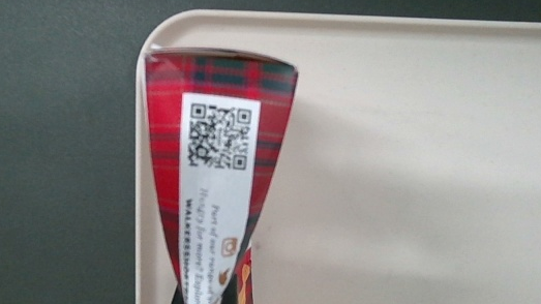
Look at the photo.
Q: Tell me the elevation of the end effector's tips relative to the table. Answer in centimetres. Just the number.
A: 7.5
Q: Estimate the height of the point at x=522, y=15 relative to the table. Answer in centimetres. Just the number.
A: 0.0
